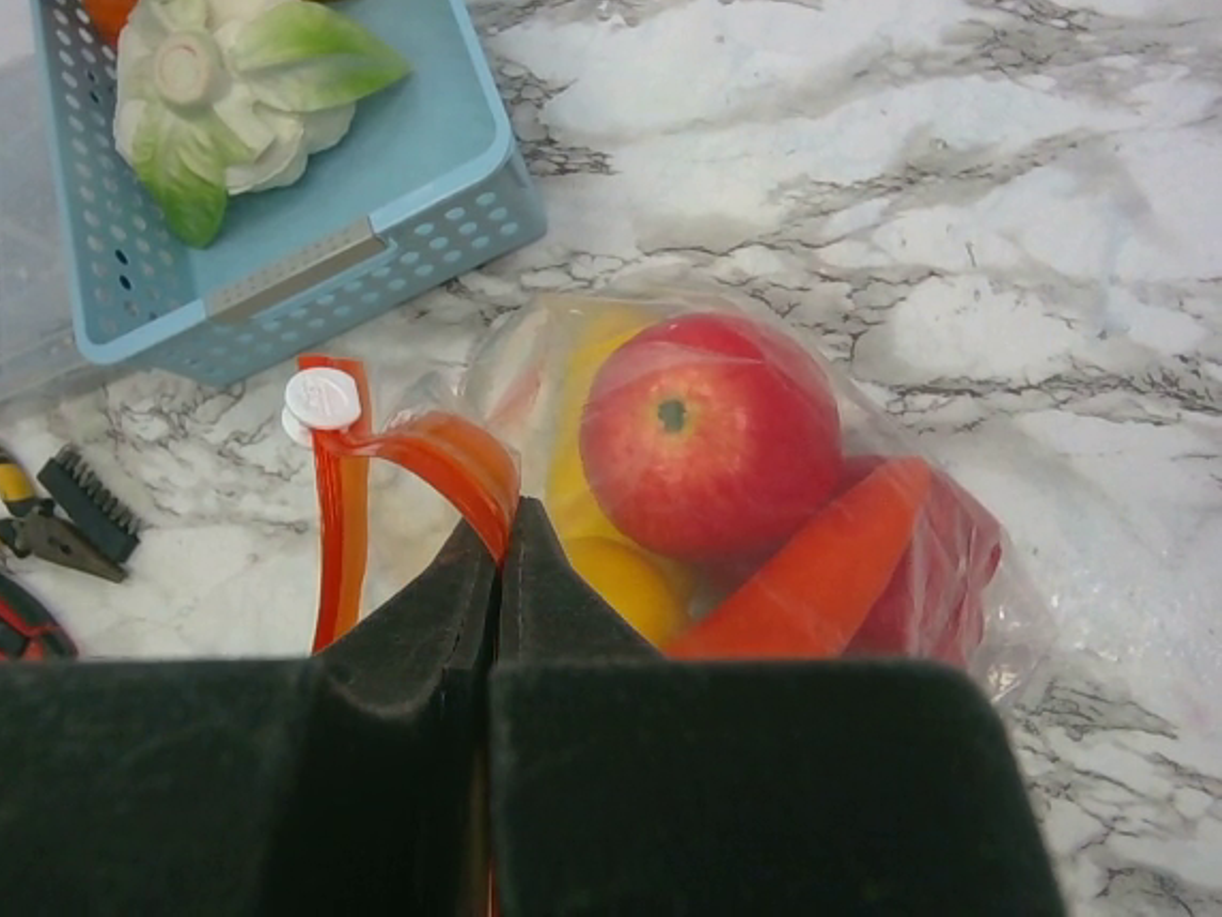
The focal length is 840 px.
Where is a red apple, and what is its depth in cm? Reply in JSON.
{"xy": [712, 452], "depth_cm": 24.8}
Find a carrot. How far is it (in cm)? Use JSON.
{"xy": [802, 608], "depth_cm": 23.4}
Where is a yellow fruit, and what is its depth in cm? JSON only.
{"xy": [620, 573], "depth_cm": 25.8}
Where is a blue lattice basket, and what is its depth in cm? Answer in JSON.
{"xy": [421, 195], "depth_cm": 32.6}
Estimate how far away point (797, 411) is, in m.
0.257
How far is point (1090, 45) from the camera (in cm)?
34.4
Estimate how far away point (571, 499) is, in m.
0.279
